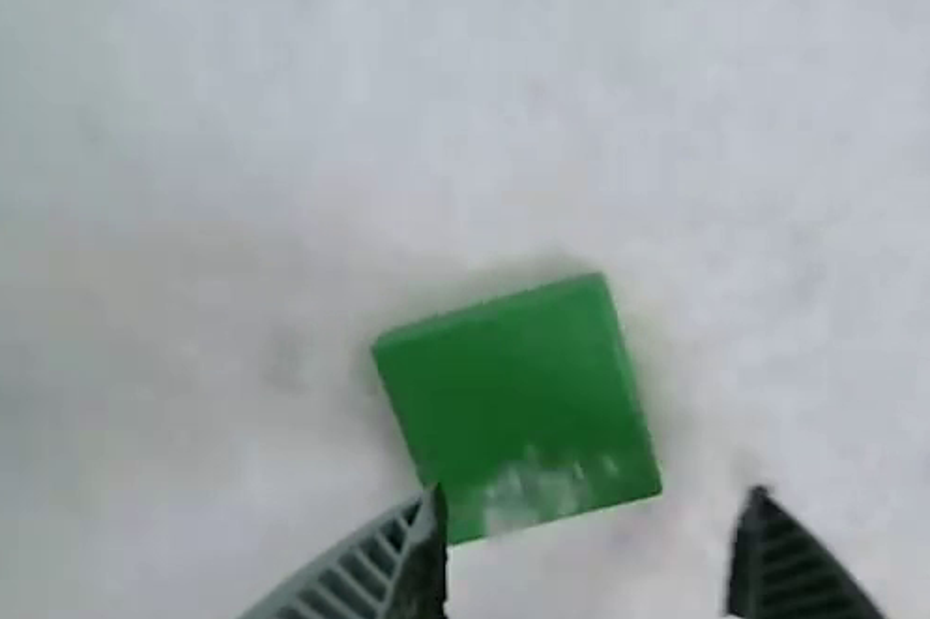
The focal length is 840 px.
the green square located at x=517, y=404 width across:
0.036m.
